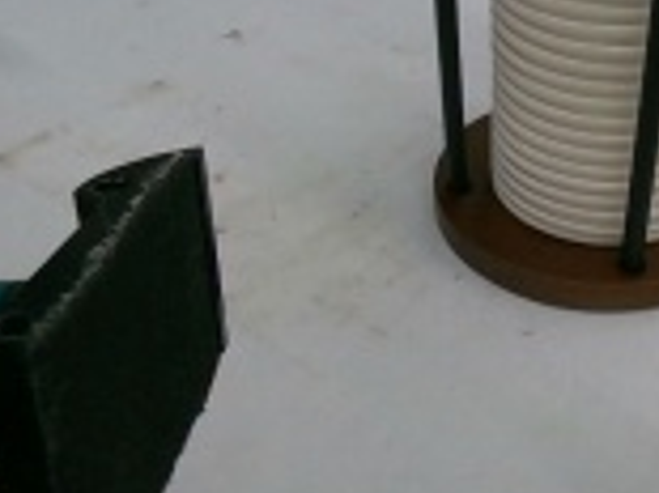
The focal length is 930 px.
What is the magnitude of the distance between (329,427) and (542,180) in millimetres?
93

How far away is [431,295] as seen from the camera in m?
0.276

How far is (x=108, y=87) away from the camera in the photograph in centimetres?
39.5

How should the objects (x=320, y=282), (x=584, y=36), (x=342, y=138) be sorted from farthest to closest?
(x=342, y=138) → (x=320, y=282) → (x=584, y=36)

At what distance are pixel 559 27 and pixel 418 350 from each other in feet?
0.313

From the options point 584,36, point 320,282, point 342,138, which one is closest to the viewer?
point 584,36

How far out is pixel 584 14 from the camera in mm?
224

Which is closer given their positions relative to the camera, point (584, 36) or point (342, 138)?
point (584, 36)

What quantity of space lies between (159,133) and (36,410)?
0.299 m

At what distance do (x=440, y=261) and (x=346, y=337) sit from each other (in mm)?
43

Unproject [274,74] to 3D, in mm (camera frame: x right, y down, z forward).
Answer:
(-21, -71, 392)

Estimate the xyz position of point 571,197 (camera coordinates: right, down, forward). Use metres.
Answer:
(0.070, -0.014, 0.259)

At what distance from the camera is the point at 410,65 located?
15.26 inches

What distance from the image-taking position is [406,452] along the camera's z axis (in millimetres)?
231

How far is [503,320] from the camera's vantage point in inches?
10.38

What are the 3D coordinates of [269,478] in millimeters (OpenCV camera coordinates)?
(-14, 57, 230)

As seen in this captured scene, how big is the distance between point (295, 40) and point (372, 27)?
1.38 inches

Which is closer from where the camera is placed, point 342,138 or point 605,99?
point 605,99

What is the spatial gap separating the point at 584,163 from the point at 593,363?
0.055 m

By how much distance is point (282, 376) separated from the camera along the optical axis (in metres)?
0.256

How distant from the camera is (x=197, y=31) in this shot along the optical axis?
0.430 metres

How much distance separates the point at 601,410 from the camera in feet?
0.766
